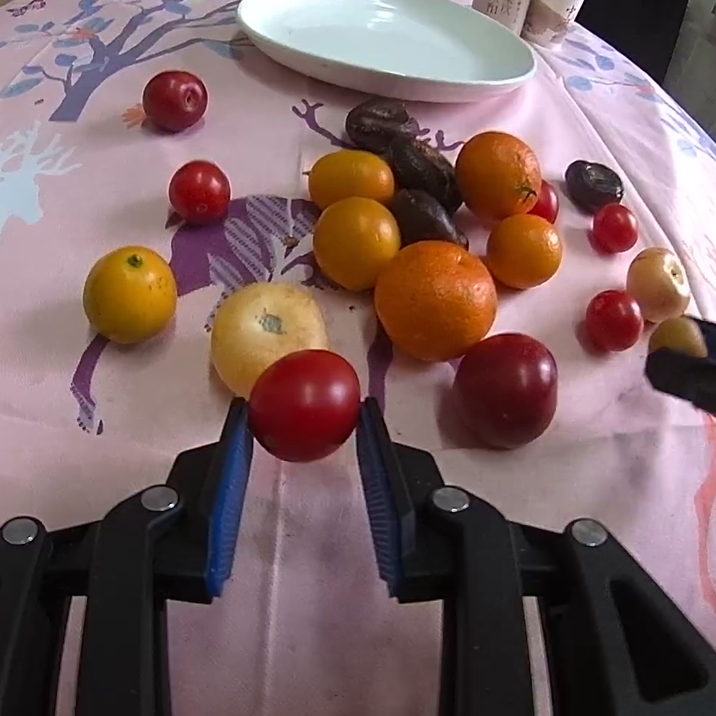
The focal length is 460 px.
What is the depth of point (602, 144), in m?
0.308
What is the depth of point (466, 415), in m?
0.147
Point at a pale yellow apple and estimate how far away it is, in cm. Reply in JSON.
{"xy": [261, 330], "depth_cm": 14.9}
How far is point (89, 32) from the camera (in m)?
0.366
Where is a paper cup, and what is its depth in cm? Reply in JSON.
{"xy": [556, 5], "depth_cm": 38.5}
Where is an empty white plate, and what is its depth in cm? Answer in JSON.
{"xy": [385, 37], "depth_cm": 36.8}
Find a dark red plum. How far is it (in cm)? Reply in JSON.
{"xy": [507, 388], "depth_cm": 13.7}
